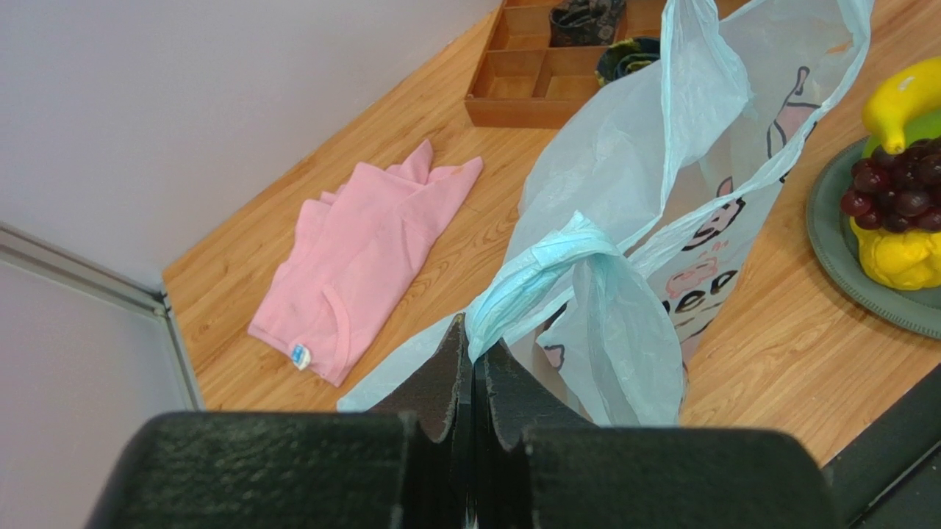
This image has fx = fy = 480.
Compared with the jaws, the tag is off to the left.
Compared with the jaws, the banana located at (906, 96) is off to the right.
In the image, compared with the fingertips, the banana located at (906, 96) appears higher.
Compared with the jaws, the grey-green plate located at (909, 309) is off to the right.
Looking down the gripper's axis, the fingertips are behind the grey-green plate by 6 in.
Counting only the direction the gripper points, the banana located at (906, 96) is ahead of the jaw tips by 9 in.
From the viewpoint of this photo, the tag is 21 in away.
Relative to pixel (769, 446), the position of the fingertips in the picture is higher.
